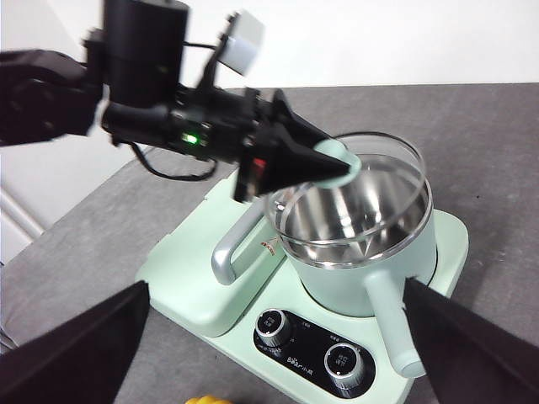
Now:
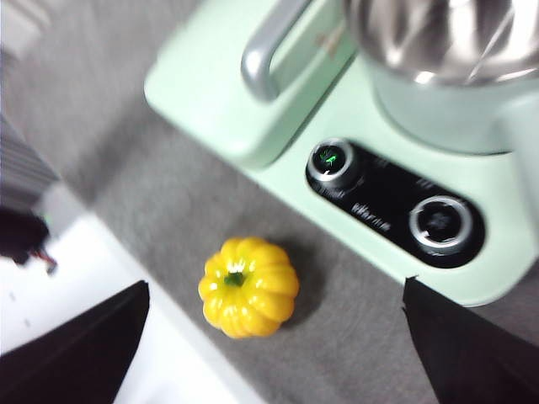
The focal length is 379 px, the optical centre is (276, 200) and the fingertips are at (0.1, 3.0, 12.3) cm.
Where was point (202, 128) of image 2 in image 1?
[179, 303]
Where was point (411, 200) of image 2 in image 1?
[324, 347]
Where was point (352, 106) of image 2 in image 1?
[285, 287]
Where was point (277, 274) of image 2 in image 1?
out of view
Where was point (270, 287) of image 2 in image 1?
out of view
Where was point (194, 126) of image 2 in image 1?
[172, 302]
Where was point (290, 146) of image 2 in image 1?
[242, 317]
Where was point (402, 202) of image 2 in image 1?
[319, 350]
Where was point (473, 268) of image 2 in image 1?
[369, 395]
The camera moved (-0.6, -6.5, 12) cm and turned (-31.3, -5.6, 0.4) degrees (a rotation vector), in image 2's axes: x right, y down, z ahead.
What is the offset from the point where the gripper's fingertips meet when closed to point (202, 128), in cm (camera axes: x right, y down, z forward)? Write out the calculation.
Same point in image 1: (179, 303)
Lens distortion: small
Without the rotation = (179, 303) rotated by (31.3, 5.6, -0.4) degrees = (218, 91)
Disparity in y = 91 - 128 = -37 px
Pixels from centre = 91 - 200 = -109 px
Depth = (focal length * move down - pixels from centre * move ahead) / disparity = (379 * (-6.5) - (-109) * 12) / (-37) = (-2463.5 - (-1308)) / (-37) = -1155.5 / (-37) = 31.2 cm
Right of the camera = (x - centre x) * depth / focal length = (202 - 276) * 31.2 / 379 = -6.1 cm
Down from the camera = (y - centre y) * depth / focal length = (128 - 200) * 31.2 / 379 = -5.9 cm
Offset = (right, down, depth) - fingertips = (-6.1, -5.9, 31.2) - (0.1, 3.0, 12.3) = (-6.2, -8.9, 18.9) cm
If I closed now, would that point be between the fingertips? no
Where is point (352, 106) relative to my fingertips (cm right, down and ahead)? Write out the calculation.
Same point in image 1: (285, 287)
Lens distortion: small
Without the rotation = (285, 287) rotated by (31.3, 5.6, -0.4) degrees = (324, 74)
Disparity in y = 74 - 106 = -32 px
Pixels from centre = 74 - 200 = -126 px
Depth = (focal length * move down - pixels from centre * move ahead) / disparity = (379 * (-6.5) - (-126) * 12) / (-32) = (-2463.5 - (-1512)) / (-32) = -951.5 / (-32) = 29.7 cm
Right of the camera = (x - centre x) * depth / focal length = (352 - 276) * 29.7 / 379 = 6.0 cm
Down from the camera = (y - centre y) * depth / focal length = (106 - 200) * 29.7 / 379 = -7.4 cm
Offset = (right, down, depth) - fingertips = (6.0, -7.4, 29.7) - (0.1, 3.0, 12.3) = (5.9, -10.4, 17.4) cm
If I closed now, would that point be between the fingertips? no
